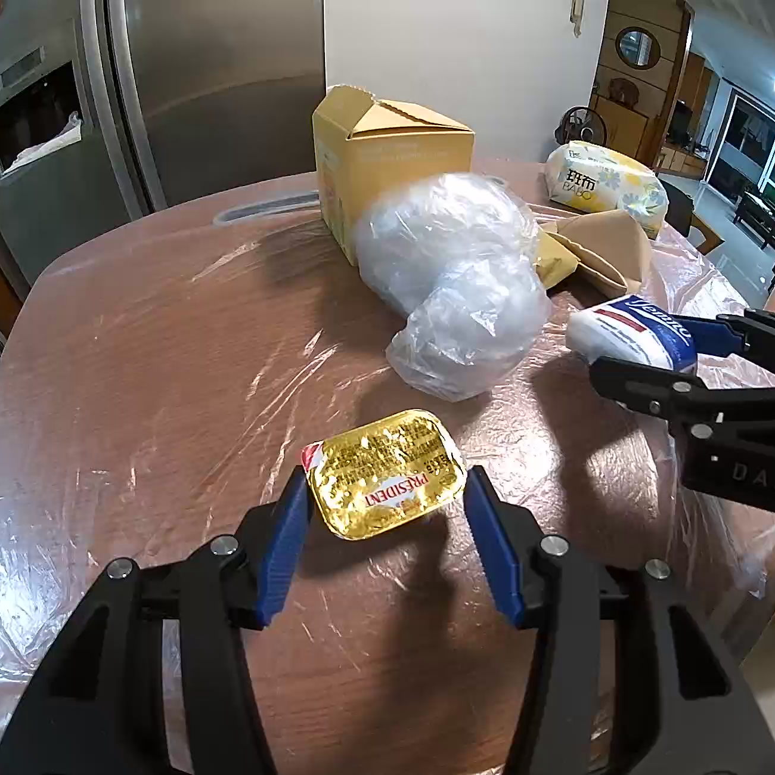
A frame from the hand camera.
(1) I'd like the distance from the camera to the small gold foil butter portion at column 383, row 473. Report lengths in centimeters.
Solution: 11.3 centimeters
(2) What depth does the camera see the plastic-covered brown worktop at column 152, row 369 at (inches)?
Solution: 6.5 inches
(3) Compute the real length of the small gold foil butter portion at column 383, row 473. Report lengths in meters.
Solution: 0.049 meters
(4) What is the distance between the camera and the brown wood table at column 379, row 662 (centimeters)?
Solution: 10.0 centimeters
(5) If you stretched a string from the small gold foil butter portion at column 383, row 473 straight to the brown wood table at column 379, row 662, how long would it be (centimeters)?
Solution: 6.8 centimeters
